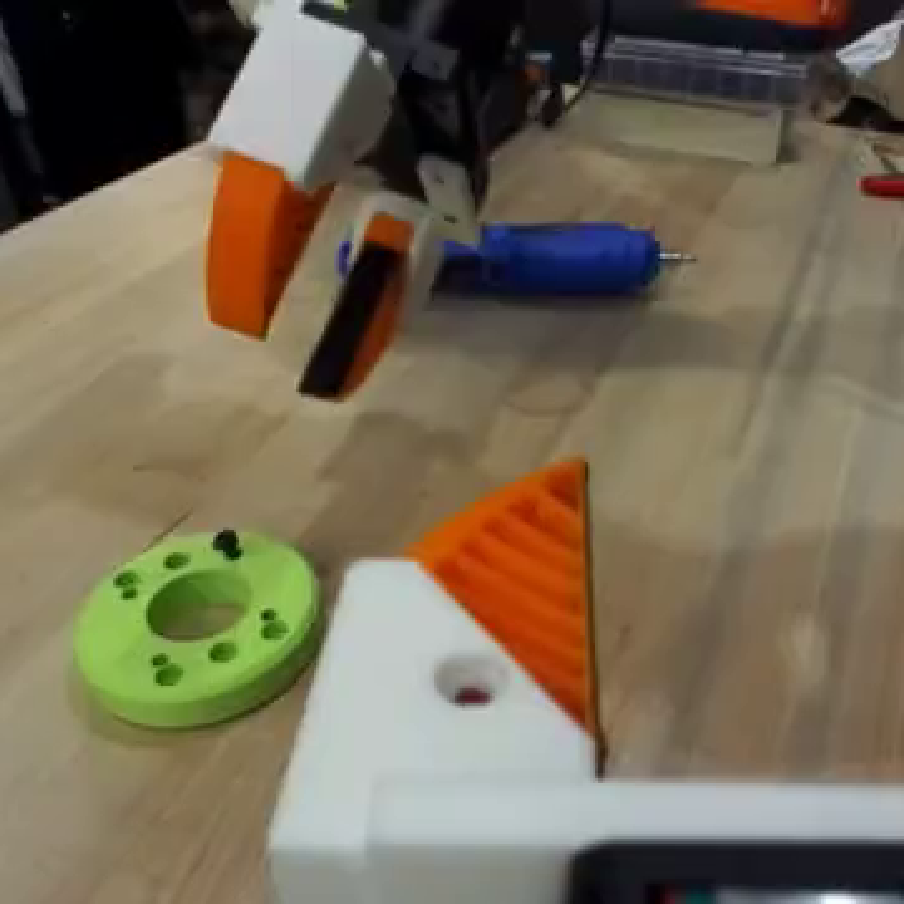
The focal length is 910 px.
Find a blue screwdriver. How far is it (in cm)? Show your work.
Location: (558, 259)
Edges: (563, 224), (563, 295)
Span in pixels = 295 - 224 = 71 px
Actual span ≈ 4.4 cm
Depth = focal length · actual span / span in pixels = 910 · 4.4 / 71 = 56.4 cm
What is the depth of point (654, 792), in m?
0.120
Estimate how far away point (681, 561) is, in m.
0.413
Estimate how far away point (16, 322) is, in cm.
55.4
